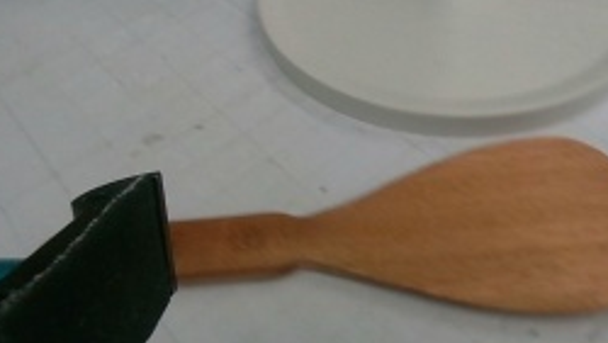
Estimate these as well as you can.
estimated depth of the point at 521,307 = 16.3 cm.
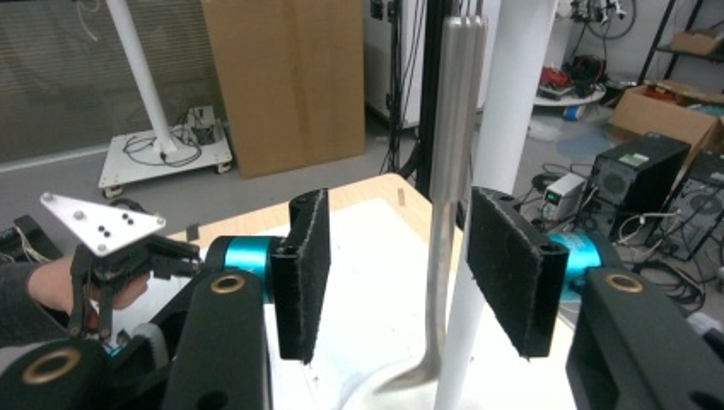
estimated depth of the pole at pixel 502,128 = 15.4 cm.
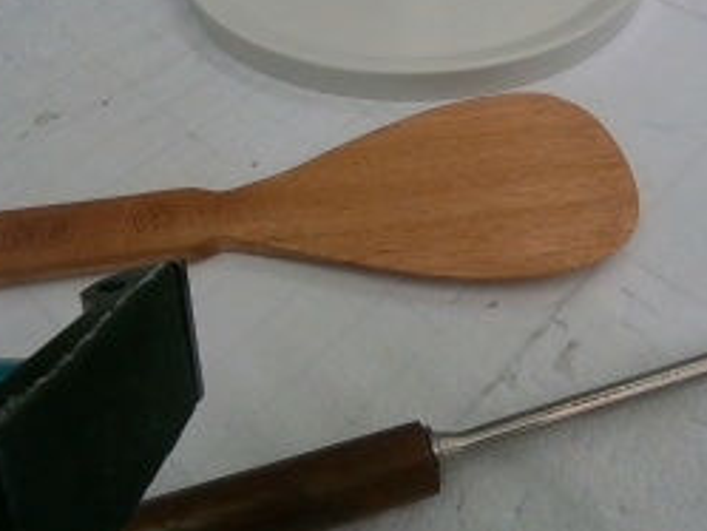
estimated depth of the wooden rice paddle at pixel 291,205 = 19.0 cm.
